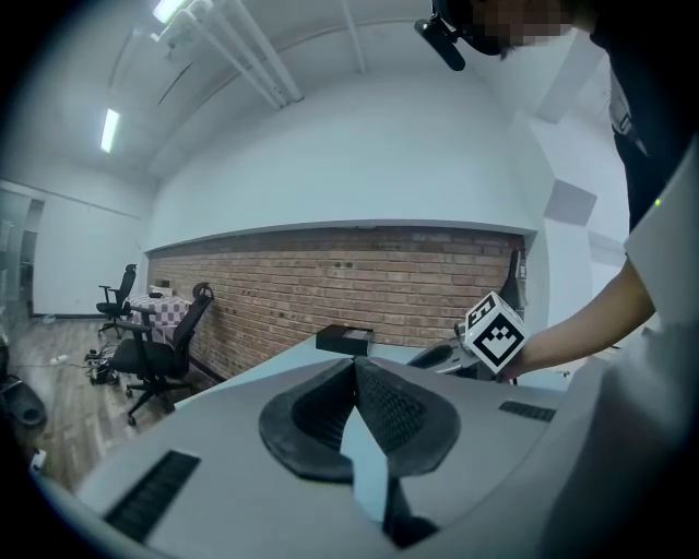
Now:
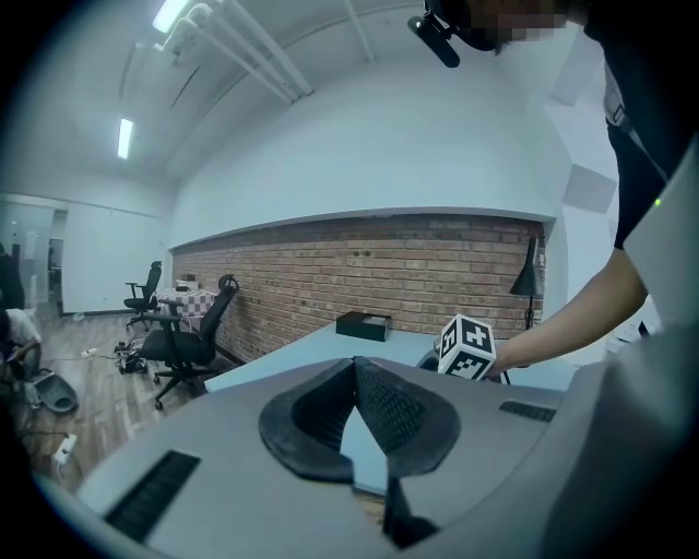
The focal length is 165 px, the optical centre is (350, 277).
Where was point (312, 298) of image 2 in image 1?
[291, 310]
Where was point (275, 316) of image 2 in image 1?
[252, 328]
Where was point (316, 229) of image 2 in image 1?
[296, 238]
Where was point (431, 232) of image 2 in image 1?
[414, 244]
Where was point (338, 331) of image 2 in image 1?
[317, 345]
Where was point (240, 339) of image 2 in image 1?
[215, 351]
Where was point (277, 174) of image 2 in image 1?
[259, 179]
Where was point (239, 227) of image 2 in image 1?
[217, 233]
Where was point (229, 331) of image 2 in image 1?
[204, 342]
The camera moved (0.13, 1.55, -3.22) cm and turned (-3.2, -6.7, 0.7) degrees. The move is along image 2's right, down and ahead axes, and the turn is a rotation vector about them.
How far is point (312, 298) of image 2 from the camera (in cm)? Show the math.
Same point in image 1: (291, 310)
Lens distortion: small
Corrected for the turn = (291, 310) rotated by (3.2, 6.7, -0.7) degrees = (313, 300)
Disparity in y = 300 - 298 = 2 px, too small to triangulate
Depth ~ 114.1 cm
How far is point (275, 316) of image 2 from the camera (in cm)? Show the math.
Same point in image 1: (252, 328)
Lens distortion: too large to triangulate
Depth ~ 127.9 cm
